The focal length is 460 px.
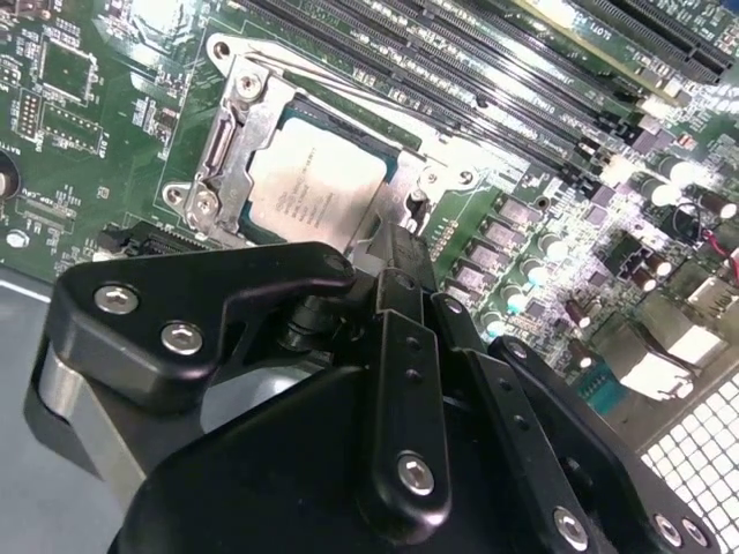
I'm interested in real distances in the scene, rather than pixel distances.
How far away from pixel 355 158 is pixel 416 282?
0.057 meters

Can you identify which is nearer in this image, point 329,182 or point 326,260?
point 326,260

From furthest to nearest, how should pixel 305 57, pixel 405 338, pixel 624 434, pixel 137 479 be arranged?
pixel 624 434 → pixel 305 57 → pixel 405 338 → pixel 137 479

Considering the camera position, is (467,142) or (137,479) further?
(467,142)

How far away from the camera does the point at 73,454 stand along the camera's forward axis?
0.076 m

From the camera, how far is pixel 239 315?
0.087 metres

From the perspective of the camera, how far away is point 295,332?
0.352ft

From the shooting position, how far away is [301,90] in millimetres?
154

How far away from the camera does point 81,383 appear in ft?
0.223

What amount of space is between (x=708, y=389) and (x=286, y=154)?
0.182m

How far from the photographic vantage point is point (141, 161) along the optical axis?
0.169 m

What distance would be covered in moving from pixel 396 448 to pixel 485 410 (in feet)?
0.090

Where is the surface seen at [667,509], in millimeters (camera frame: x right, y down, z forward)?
(55, 43, 83)

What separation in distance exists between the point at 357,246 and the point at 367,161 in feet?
0.102

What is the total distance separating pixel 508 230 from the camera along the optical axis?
0.174 m

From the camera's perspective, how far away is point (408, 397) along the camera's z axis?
76mm

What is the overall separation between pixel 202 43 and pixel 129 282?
109mm

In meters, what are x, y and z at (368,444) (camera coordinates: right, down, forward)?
(0.000, 0.025, 0.066)

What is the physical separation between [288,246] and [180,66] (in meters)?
0.090

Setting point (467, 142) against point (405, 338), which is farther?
point (467, 142)

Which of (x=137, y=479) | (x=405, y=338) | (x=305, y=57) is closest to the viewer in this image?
(x=137, y=479)

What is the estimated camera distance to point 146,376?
0.064m

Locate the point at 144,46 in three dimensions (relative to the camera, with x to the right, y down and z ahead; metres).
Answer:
(-0.074, -0.076, 0.150)
